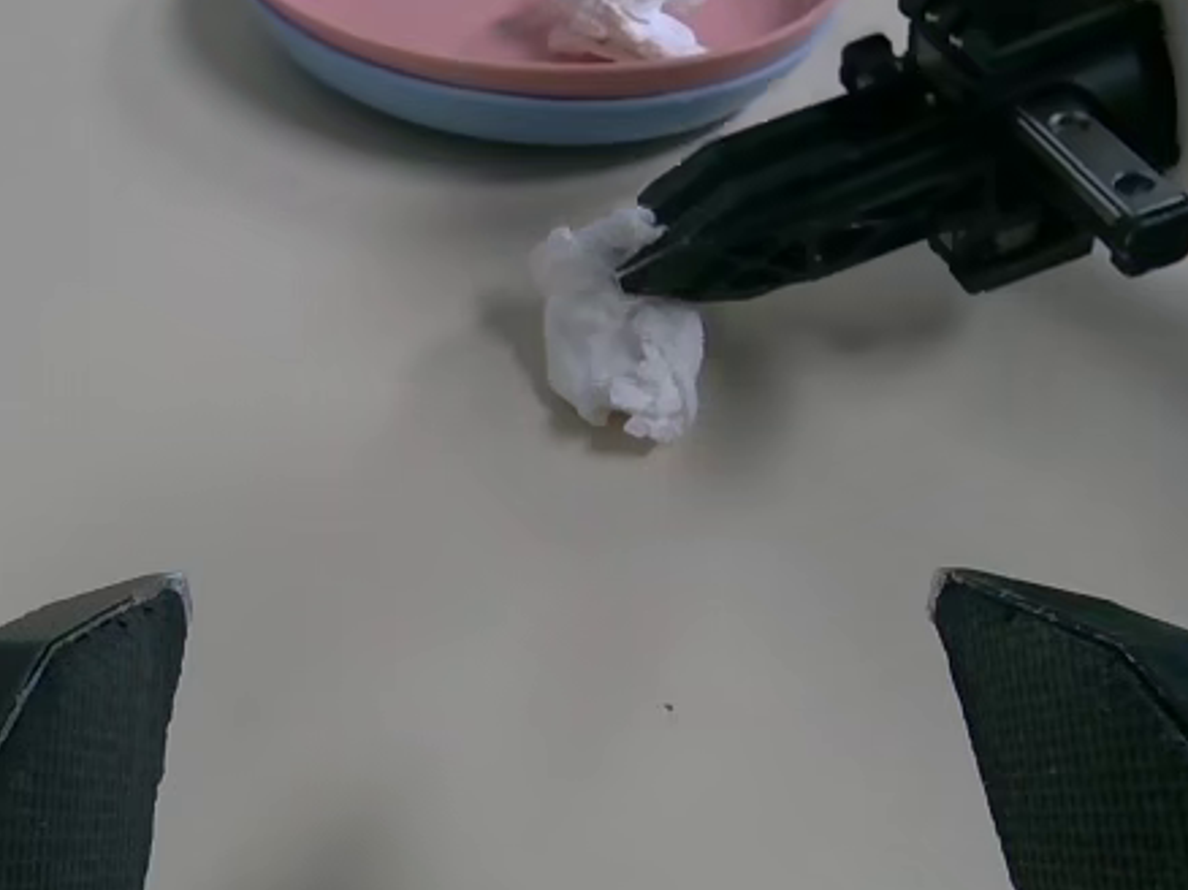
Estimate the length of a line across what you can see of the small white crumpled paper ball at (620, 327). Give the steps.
Real size ≈ 4.9 cm
Endpoints: (606, 216), (636, 439)
Size in pixels = √((636 - 606)² + (439 - 216)²) = 225 px
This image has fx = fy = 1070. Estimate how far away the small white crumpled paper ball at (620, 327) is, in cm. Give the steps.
Distance from the camera = focal length · real size / size in pixels = 1070 · 4.9 / 225 = 23.3 cm
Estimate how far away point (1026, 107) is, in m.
0.191
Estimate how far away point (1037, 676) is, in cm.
8.4
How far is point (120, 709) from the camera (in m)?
0.084
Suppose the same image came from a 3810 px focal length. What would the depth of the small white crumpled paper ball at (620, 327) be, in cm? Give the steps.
Distance from the camera = focal length · real size / size in pixels = 3810 · 4.9 / 225 = 83.0 cm
